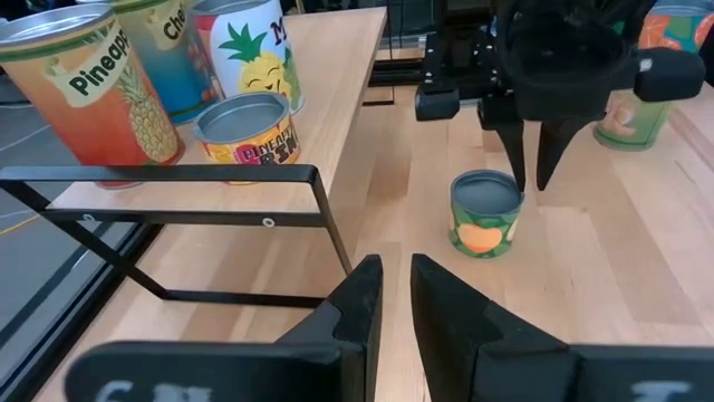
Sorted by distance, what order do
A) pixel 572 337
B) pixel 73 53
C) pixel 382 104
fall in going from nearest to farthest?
pixel 73 53 < pixel 572 337 < pixel 382 104

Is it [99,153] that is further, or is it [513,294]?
[513,294]

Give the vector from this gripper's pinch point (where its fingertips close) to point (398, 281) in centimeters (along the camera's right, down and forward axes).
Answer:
(2.6, 5.3, 22.8)

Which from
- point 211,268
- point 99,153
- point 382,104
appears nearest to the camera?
point 99,153

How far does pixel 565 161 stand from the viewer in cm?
43.6

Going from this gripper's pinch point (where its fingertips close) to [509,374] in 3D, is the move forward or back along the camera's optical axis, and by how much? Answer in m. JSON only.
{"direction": "back", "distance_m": 0.061}

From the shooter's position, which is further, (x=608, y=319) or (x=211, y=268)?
(x=211, y=268)

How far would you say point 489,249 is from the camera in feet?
1.104

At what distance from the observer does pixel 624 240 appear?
0.341 meters

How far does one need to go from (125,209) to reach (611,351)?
0.872ft

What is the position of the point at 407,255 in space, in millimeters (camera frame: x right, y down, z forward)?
(47, 50, 360)

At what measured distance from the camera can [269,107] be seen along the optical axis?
250 millimetres

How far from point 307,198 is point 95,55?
0.145 metres

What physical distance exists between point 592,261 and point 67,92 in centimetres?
41.7

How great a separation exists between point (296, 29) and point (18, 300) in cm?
191.4

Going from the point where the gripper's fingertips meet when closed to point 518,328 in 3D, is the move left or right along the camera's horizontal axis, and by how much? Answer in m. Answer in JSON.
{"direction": "right", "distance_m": 0.017}

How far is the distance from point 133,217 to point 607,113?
1.659ft

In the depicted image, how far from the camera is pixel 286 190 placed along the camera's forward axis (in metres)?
0.225

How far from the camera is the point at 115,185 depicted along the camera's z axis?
9.74 inches

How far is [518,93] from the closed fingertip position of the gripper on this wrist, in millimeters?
148

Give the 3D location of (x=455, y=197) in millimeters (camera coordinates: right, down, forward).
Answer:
(88, -7, 333)

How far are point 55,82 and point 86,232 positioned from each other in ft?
0.384

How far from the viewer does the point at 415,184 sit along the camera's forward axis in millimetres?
437

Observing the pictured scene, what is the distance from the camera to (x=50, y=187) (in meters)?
0.256

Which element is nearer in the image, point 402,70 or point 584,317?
point 584,317

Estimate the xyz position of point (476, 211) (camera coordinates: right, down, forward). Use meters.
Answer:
(0.103, 0.006, 0.320)

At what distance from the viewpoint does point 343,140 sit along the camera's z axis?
0.259m
